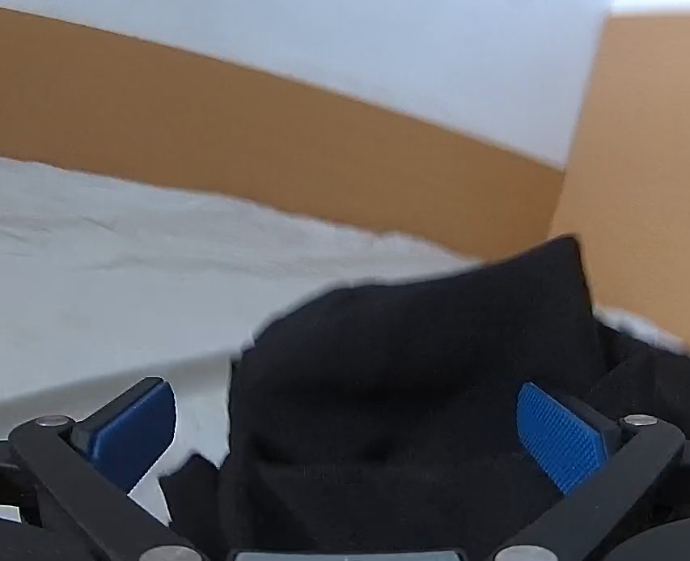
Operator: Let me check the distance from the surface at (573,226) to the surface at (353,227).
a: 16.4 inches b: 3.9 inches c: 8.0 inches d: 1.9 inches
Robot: a: 16.4 inches
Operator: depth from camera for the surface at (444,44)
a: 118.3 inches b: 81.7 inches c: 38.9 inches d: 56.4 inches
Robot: c: 38.9 inches
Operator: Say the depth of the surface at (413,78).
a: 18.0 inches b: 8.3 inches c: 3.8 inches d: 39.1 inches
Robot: d: 39.1 inches
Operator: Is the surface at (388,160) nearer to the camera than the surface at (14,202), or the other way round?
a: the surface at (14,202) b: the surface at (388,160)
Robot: a: the surface at (14,202)
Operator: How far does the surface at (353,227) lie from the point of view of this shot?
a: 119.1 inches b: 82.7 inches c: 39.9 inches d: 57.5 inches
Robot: c: 39.9 inches
